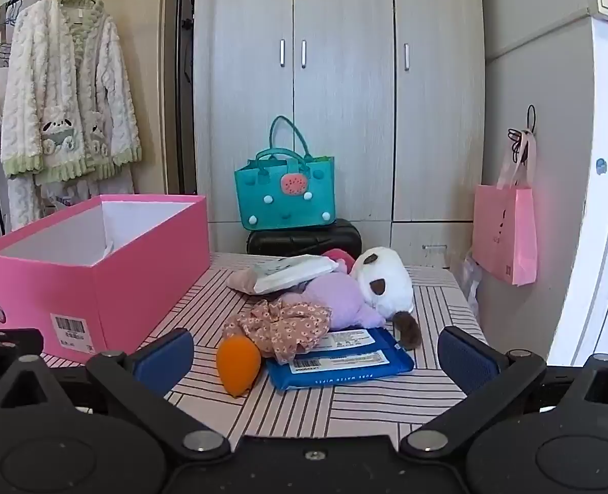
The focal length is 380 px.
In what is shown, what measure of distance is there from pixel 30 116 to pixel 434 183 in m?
1.347

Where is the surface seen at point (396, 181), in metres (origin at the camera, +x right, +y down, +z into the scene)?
(0.324, -0.230, 1.302)

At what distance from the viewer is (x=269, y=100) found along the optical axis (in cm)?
121.6

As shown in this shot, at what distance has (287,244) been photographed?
1141 millimetres

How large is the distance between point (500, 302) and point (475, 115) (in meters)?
0.664

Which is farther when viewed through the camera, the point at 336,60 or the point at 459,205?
the point at 459,205

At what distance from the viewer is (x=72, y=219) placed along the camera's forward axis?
49.7 cm

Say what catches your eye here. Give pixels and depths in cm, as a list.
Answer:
- wardrobe [341, 71]: 118.2 cm
- blue wipes pack [341, 359]: 33.7 cm
- floral scrunchie [285, 326]: 32.8 cm
- orange sponge [239, 364]: 30.4 cm
- teal bag [287, 193]: 112.4 cm
- flat white pouch [295, 272]: 41.2 cm

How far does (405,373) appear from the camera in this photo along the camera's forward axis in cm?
32.9

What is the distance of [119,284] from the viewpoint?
32.6 centimetres

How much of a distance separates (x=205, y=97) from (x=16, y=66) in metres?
0.668

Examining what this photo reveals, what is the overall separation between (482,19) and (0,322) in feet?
5.113

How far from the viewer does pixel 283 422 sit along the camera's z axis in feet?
0.897

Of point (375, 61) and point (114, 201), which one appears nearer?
point (114, 201)

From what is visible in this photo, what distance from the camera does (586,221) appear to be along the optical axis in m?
0.674

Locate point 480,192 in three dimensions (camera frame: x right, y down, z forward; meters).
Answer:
(0.562, -0.172, 1.113)

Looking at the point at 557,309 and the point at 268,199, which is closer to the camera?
the point at 557,309

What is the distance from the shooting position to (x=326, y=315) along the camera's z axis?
0.349 metres
